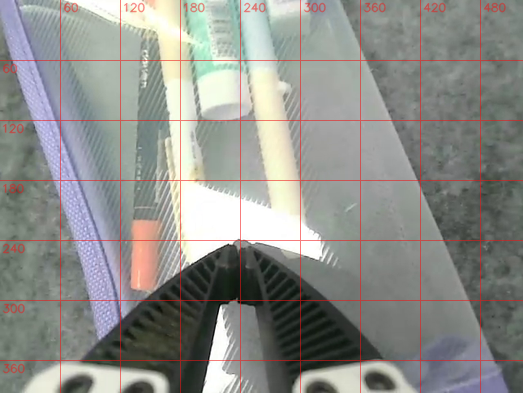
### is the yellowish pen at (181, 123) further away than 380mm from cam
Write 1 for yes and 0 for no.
0

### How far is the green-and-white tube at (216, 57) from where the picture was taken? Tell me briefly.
Looks like 158mm.

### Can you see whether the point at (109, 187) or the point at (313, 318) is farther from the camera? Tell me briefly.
I'd go with the point at (109, 187).

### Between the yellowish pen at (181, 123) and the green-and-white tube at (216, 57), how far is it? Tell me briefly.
Looks like 32mm.

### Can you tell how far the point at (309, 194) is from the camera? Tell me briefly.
Somewhere near 148mm.

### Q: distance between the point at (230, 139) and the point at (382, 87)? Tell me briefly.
I'd say 67mm.

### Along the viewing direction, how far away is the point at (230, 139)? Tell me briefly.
Roughly 153mm from the viewpoint.

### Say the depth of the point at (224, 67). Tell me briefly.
Depth: 157mm.

